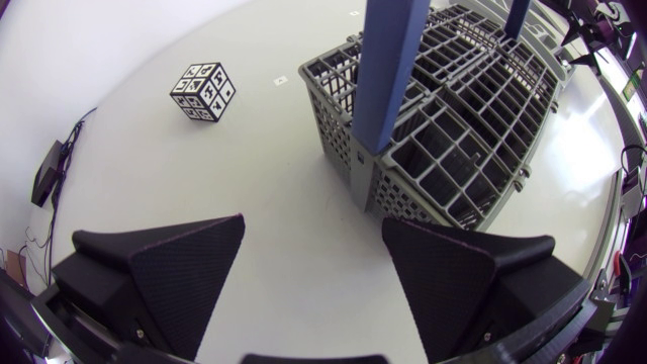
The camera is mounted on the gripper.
viewer distance to the spot at 186,126 = 307 millimetres
viewer distance to the spot at 298,192 = 235 millimetres
viewer distance to the spot at 431,289 = 66 millimetres
viewer distance to the spot at 270,188 = 242 millimetres
viewer distance to the spot at 275,223 = 223 millimetres
viewer distance to the spot at 329,198 = 227 millimetres
camera depth of the spot at 381,123 = 90 millimetres
